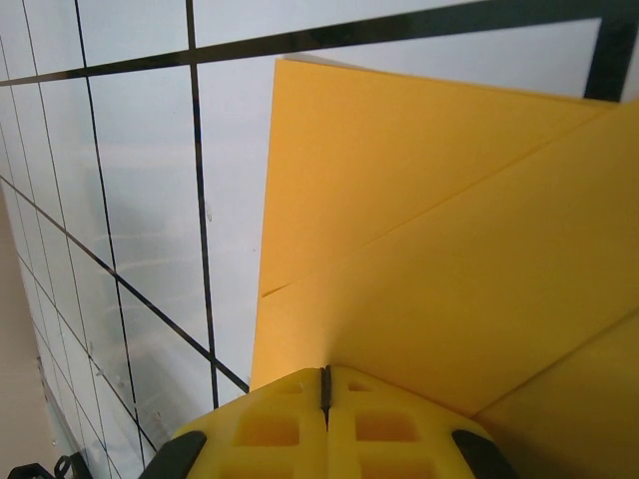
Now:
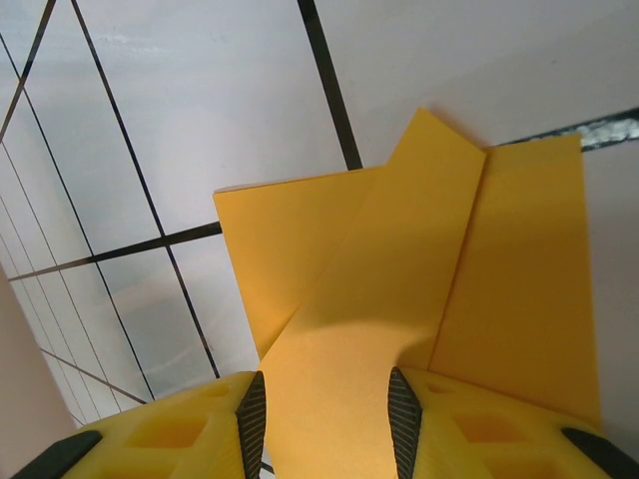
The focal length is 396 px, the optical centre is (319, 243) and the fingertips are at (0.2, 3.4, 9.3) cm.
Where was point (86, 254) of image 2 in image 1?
[77, 66]
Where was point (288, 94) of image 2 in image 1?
out of view
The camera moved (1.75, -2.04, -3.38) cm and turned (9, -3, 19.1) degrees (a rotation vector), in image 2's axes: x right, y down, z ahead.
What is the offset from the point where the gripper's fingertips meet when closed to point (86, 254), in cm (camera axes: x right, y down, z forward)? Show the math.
Match in image 1: (77, 66)
Lens distortion: small
Corrected for the turn = (77, 66) rotated by (-9, 3, -19.1) degrees = (82, 217)
Shift in y = 217 - 254 = -37 px
Pixels from centre = 217 - 243 = -26 px
Depth = (focal length * move down - pixels from centre * move ahead) / shift = (396 * (-2.04) - (-26) * (-3.38)) / (-37) = (-807.84 - 87.88) / (-37) = -895.72 / (-37) = 24.2 cm
Right of the camera: about -14.4 cm
Down from the camera: about 0.7 cm
From the fingertips = (right, down, depth) - fingertips = (-14.4, 0.7, 24.2) - (0.2, 3.4, 9.3) = (-14.6, -2.7, 14.9) cm
If I closed now, would that point be between the fingertips? no
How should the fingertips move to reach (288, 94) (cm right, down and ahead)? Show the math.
Match in image 1: out of view, so can't triangulate
Depth by eye: about 8.7 cm
Right of the camera = (x - centre x) * depth / focal length = (288 - 319) * 8.7 / 396 = -0.7 cm
Down from the camera = (y - centre y) * depth / focal length = (94 - 243) * 8.7 / 396 = -3.3 cm
From the fingertips = (right, down, depth) - fingertips = (-0.7, -3.3, 8.7) - (0.2, 3.4, 9.3) = (-0.9, -6.7, -0.6) cm
If I closed now, would that point be between the fingertips? no
